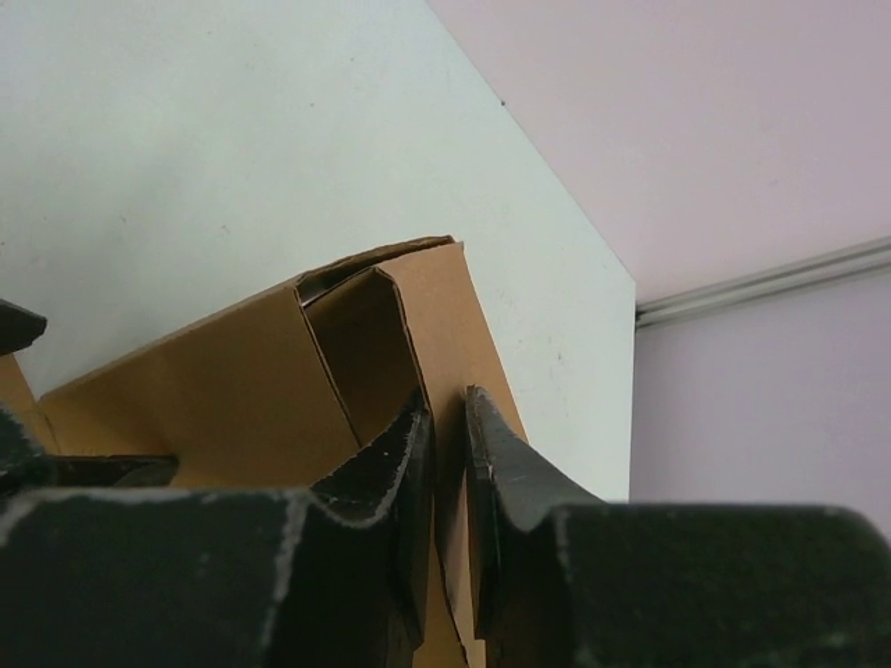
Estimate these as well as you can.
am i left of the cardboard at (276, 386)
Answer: nope
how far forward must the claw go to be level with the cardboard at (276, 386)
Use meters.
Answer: Looks like 0.006 meters.
